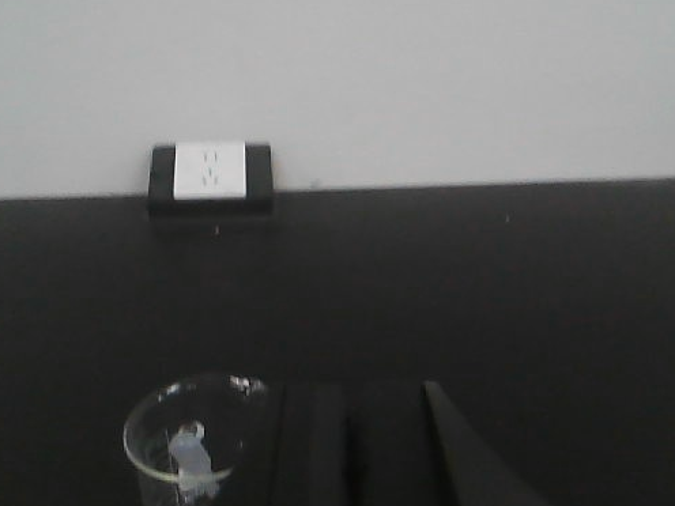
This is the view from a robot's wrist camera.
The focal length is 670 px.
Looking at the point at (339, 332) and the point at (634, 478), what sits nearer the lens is the point at (634, 478).
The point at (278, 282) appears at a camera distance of 656 millimetres.
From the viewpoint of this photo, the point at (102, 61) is 798 millimetres away.
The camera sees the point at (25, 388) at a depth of 513 millimetres.
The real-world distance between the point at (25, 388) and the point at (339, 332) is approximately 245 millimetres.
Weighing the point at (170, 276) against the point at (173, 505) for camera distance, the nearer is the point at (173, 505).
